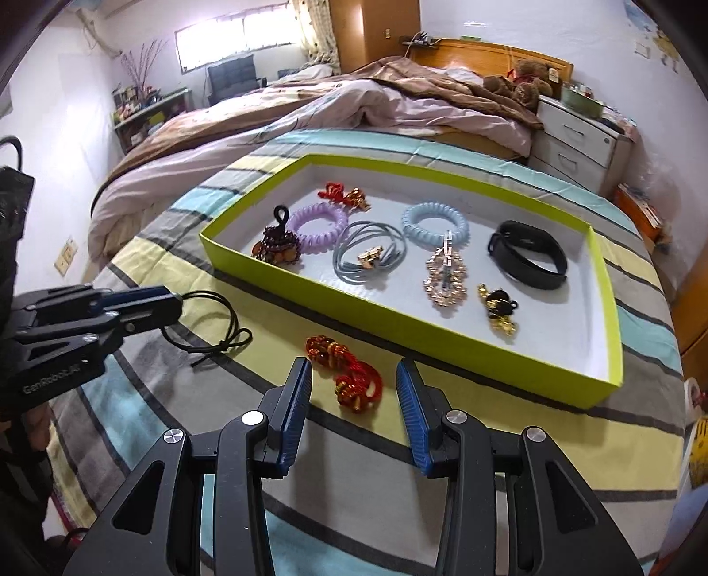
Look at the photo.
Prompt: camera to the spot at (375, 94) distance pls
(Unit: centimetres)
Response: 63.2

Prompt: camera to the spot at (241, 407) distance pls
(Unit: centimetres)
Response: 12.8

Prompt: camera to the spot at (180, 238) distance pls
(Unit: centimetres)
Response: 22.5

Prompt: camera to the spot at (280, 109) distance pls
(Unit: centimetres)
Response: 74.1

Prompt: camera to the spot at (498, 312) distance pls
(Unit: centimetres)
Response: 13.8

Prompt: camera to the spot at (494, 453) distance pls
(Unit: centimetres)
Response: 6.5

